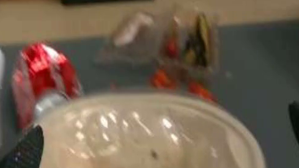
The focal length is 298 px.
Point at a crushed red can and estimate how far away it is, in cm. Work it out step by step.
Pixel: (41, 78)
Endpoints: (12, 95), (70, 60)
Apparent size = sqrt((70 - 12)**2 + (95 - 60)**2) = 68 px
True size ~ 8.7 cm
Depth = focal length * true size / apparent size = 298 * 8.7 / 68 = 38.1 cm
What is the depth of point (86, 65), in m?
0.49
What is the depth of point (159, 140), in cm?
29.4
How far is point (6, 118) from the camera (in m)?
0.39
